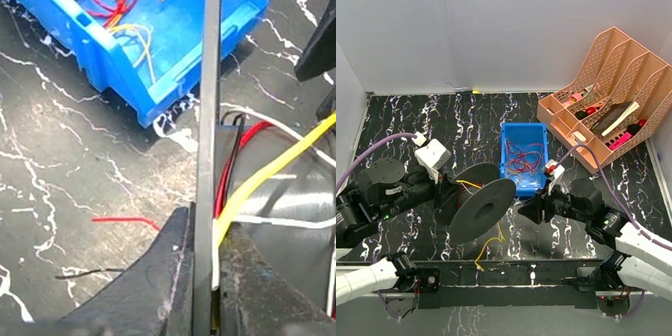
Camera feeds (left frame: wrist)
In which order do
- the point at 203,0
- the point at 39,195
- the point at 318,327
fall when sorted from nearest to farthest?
the point at 318,327, the point at 39,195, the point at 203,0

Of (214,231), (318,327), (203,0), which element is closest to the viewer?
(318,327)

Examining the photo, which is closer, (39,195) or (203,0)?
(39,195)

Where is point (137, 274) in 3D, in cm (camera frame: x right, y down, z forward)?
(-0.5, 1.8, 9.7)

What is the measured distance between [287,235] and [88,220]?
1.099 ft

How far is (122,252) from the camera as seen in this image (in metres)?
0.466

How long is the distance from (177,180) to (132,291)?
396 millimetres

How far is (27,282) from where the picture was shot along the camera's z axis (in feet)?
1.500

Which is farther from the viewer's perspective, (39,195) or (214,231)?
(39,195)

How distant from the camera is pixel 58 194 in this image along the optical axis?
47.9cm

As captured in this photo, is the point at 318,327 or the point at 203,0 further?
the point at 203,0

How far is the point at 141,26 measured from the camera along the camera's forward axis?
520mm

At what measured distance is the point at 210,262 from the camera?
0.108 meters

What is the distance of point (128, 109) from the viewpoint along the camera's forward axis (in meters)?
0.503

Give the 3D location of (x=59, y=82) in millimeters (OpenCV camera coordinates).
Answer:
(-97, -77, 510)

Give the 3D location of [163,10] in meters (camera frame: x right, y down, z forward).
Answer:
(-0.003, -0.151, 0.530)

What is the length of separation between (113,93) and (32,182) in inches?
4.20

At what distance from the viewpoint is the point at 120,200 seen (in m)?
0.478

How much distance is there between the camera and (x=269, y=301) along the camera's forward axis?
0.273 feet

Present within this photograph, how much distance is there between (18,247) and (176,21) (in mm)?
250

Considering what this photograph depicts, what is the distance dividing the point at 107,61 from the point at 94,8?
0.382 ft

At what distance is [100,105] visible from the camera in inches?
19.85

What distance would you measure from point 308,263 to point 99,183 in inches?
13.56
